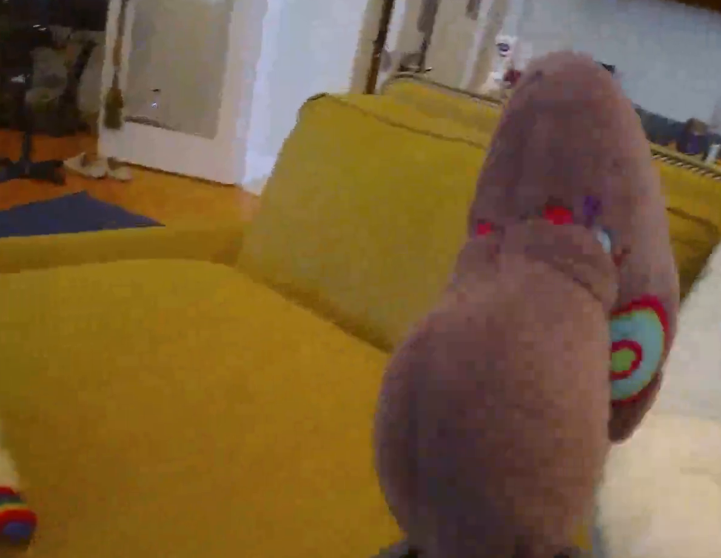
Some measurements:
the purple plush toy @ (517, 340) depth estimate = 0.08 metres.
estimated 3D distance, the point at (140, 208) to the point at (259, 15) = 1.23 metres.
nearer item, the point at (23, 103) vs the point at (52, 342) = The point at (52, 342).
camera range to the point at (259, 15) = 3.33 metres.
